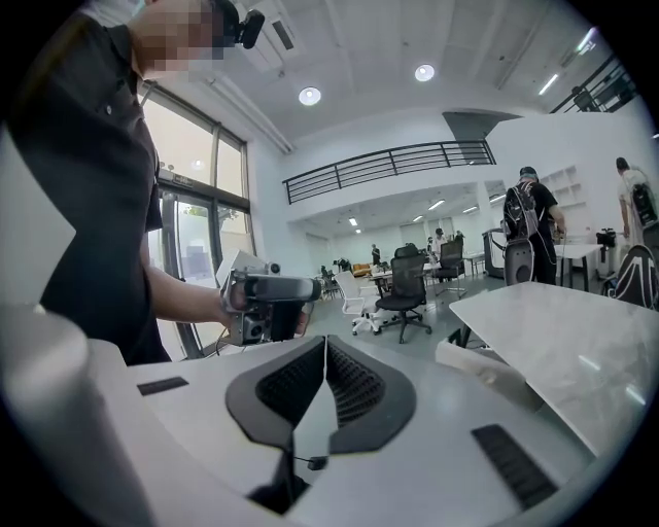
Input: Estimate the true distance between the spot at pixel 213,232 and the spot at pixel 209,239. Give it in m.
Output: As the crow flies, the spot at pixel 213,232 to the spot at pixel 209,239 is 0.14 metres.
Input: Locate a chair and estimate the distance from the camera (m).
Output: 403,281, 2.01 metres
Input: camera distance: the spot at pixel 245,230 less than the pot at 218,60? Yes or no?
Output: This image doesn't seem to have a pot in it.
